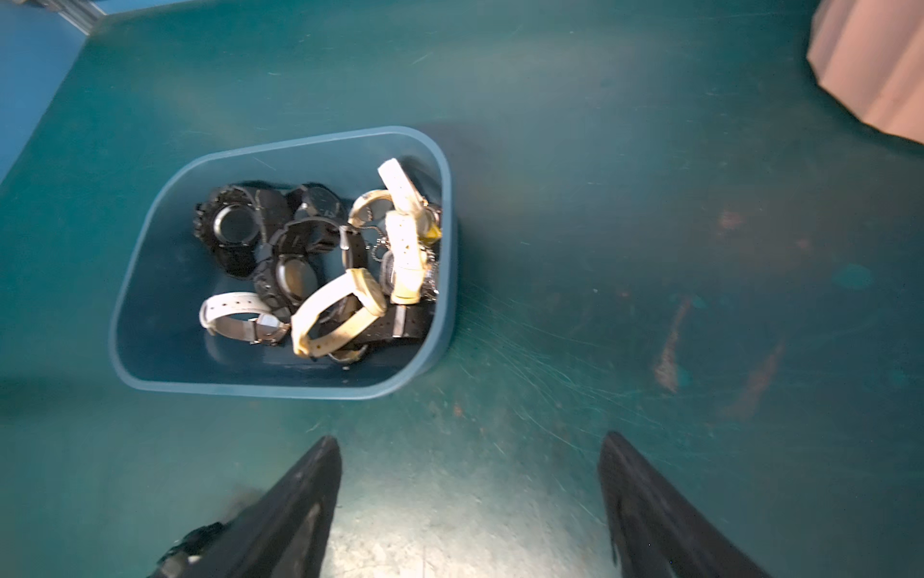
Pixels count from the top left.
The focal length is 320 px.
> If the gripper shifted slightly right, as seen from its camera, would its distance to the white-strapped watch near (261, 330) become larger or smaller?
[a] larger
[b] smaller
[a] larger
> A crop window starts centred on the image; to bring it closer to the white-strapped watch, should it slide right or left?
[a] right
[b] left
[b] left
